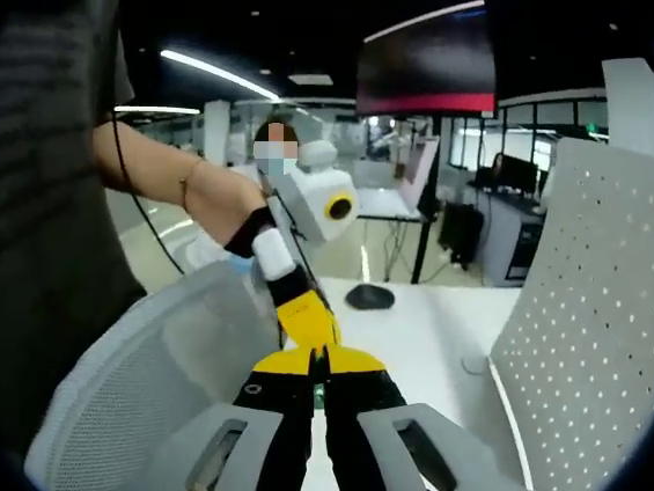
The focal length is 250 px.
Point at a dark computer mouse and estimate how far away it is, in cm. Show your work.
Location: (367, 297)
Edges: (346, 297), (394, 297)
Apparent size = 394 - 346 = 48 px
Actual size ≈ 9.9 cm
Depth = focal length × actual size / apparent size = 250 × 9.9 / 48 = 51.6 cm
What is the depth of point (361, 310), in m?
0.47
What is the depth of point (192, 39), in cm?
237.5
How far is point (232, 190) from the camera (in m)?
0.23
